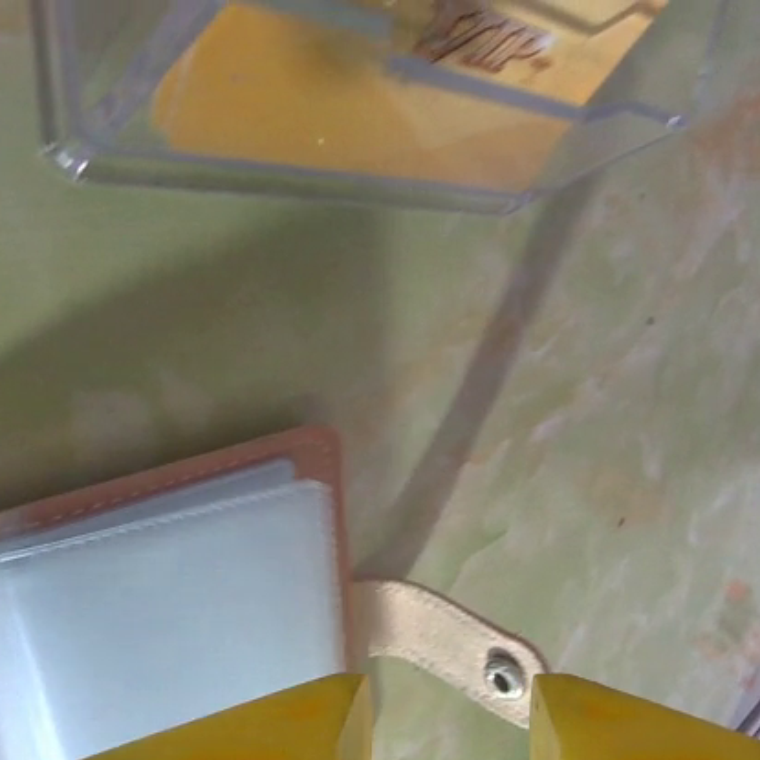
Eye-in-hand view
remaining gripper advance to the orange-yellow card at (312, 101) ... 5.5 cm.
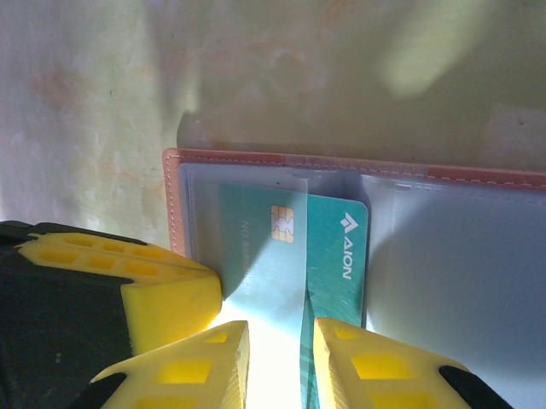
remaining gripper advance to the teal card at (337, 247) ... 1.1 cm.
